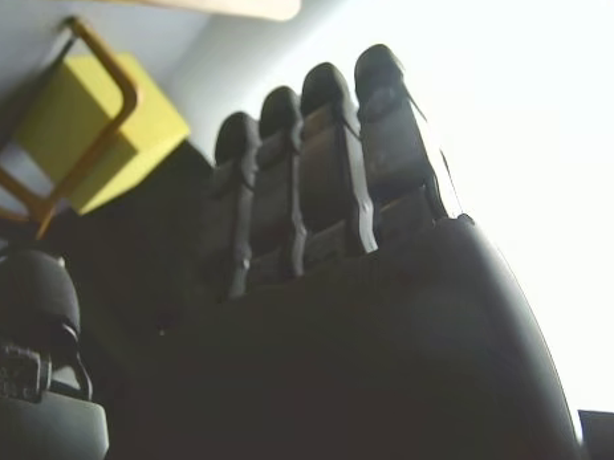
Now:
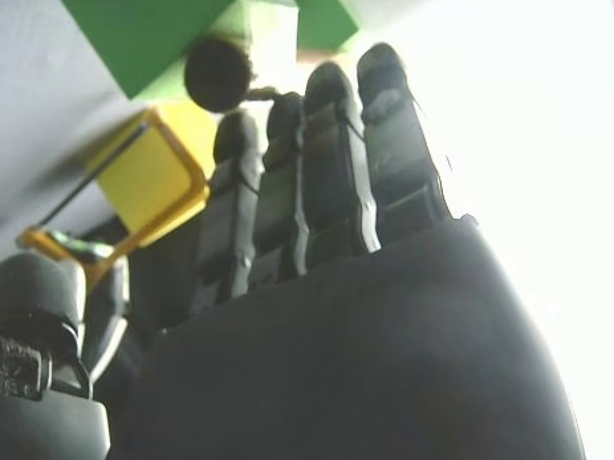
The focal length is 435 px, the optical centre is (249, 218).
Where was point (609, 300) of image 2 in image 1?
[597, 233]
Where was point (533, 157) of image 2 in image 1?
[503, 85]
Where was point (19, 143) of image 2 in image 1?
out of view
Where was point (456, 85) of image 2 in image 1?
[413, 14]
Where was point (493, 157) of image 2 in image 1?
[461, 90]
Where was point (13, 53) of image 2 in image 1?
out of view
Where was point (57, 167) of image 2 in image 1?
out of view
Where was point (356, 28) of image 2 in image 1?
out of view
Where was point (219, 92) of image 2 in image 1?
out of view
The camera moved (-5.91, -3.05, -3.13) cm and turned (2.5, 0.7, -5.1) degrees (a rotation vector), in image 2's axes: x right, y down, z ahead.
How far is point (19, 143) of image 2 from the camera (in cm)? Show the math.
Same point in image 1: out of view, so can't triangulate
Depth by eye ≈ 30.7 cm
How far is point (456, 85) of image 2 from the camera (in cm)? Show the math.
Same point in image 1: (413, 14)
Lens distortion: small
Corrected for the turn = (413, 14) rotated by (-2.5, -0.7, 5.1) degrees = (420, 52)
Shift in x = 420 - 456 = -36 px
Pixels from centre = 420 - 249 = 171 px
Depth = (focal length × move right - pixels from centre × move ahead) / shift = (435 × (-5.91) - 171 × (-3.13)) / (-36) = (-2570.85 - (-535.23)) / (-36) = -2035.62 / (-36) = 56.5 cm
